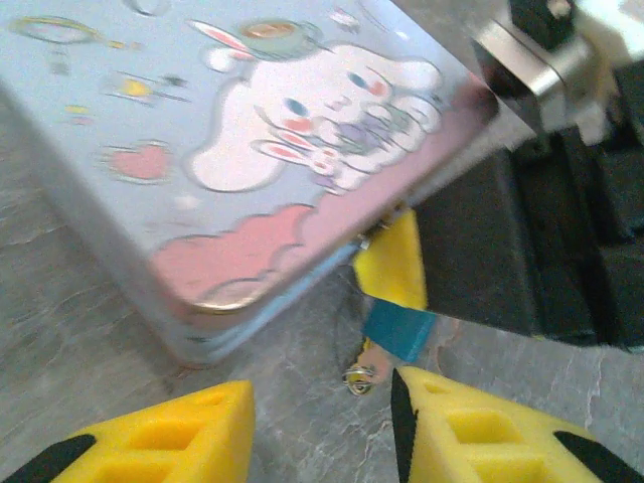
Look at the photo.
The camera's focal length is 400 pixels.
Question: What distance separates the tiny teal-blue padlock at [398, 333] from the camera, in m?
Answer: 0.155 metres

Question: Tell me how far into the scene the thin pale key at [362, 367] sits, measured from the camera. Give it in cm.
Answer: 17.4 centimetres

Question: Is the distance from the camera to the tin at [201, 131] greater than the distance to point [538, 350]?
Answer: No

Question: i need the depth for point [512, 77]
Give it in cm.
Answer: 14.6 centimetres

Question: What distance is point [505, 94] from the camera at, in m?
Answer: 0.162 metres

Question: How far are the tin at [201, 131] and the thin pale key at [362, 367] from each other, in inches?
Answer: 4.6 inches

